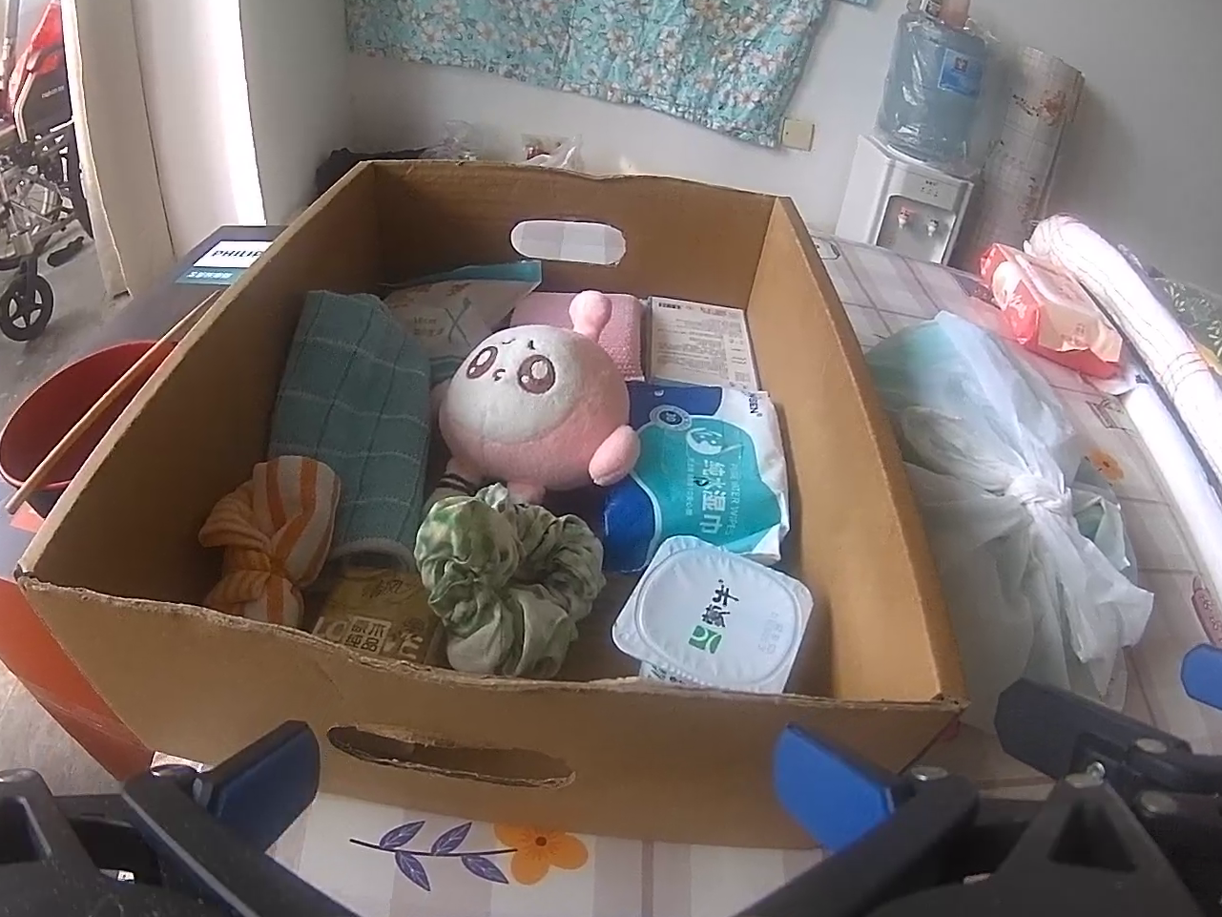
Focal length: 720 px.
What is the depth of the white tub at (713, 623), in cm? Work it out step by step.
Physical size ≈ 6.4 cm
Edge pixels: (633, 593), (800, 652)
Apparent size = √((800 - 633)² + (652 - 593)²) = 177 px
Distance = focal length · physical size / apparent size = 720 · 6.4 / 177 = 26.0 cm
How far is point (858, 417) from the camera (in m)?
0.257
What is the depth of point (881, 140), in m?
1.484
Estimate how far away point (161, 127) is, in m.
1.241
